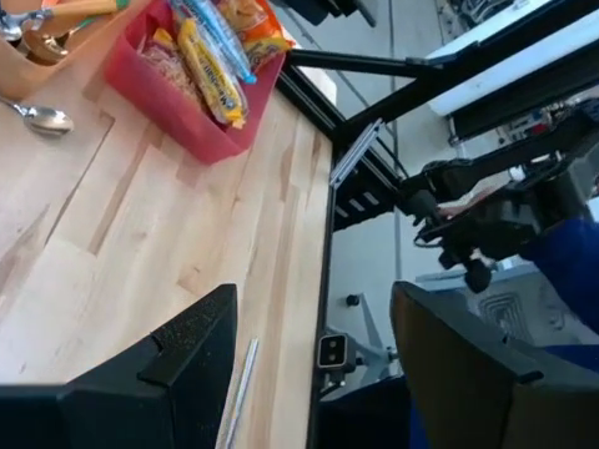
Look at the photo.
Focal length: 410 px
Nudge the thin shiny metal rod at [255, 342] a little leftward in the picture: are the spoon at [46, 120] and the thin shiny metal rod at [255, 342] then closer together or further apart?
Closer together.
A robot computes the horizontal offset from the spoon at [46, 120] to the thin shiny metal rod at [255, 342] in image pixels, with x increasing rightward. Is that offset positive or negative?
Positive.
